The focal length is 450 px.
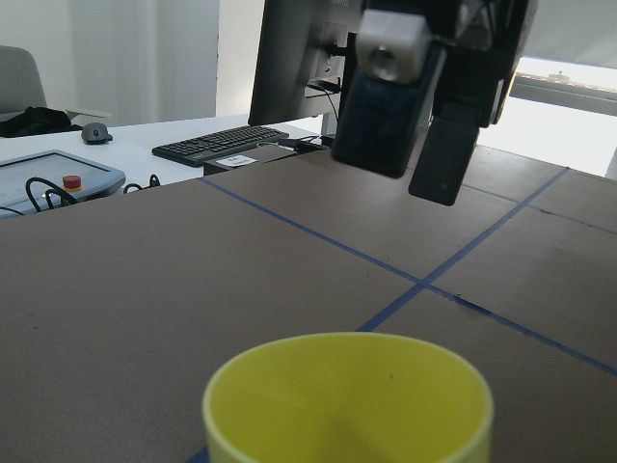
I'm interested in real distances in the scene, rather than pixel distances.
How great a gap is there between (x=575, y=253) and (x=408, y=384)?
0.592m

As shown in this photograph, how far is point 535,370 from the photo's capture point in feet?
1.279

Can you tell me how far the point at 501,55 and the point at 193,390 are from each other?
0.939ft

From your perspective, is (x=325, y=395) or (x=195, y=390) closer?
(x=325, y=395)

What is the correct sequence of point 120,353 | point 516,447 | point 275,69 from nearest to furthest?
point 516,447 → point 120,353 → point 275,69

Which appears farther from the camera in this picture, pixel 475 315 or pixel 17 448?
pixel 475 315

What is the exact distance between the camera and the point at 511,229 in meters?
0.676

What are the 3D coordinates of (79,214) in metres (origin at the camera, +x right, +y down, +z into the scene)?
(-0.282, -0.023, 0.551)

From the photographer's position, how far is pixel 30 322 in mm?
367

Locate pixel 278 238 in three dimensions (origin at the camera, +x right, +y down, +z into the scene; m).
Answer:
(-0.038, 0.007, 0.557)

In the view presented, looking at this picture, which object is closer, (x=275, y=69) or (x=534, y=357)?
(x=534, y=357)

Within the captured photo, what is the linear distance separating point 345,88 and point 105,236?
71.8 cm

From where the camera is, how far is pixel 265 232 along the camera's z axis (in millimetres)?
566

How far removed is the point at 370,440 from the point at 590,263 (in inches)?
22.74

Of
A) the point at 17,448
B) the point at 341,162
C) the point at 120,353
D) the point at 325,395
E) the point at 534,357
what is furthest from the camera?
the point at 534,357

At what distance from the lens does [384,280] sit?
497mm

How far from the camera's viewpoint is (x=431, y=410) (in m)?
0.139

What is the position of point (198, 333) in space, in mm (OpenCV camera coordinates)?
(-94, 85, 381)

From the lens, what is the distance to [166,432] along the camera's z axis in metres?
0.291

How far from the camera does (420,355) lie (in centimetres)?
14.4

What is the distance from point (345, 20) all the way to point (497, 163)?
19.39 inches

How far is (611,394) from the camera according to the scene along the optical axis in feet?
1.222
